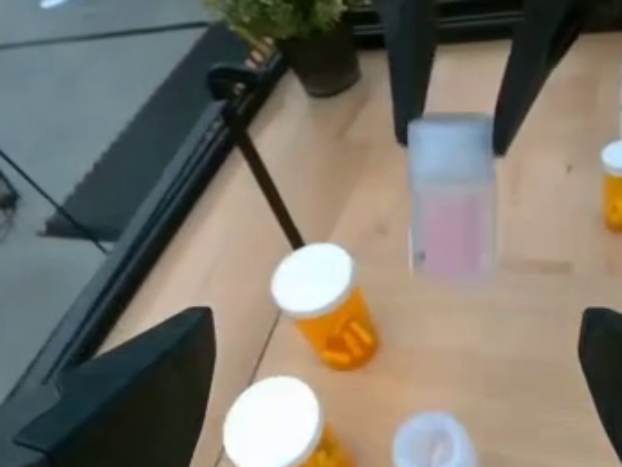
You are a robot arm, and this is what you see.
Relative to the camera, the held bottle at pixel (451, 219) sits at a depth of 21 centimetres.
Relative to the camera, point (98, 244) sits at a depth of 209 centimetres.
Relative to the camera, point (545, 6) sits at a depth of 19 centimetres.
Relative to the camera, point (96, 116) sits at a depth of 284 centimetres.
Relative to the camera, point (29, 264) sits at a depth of 213 centimetres.
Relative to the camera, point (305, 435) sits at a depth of 25 centimetres.
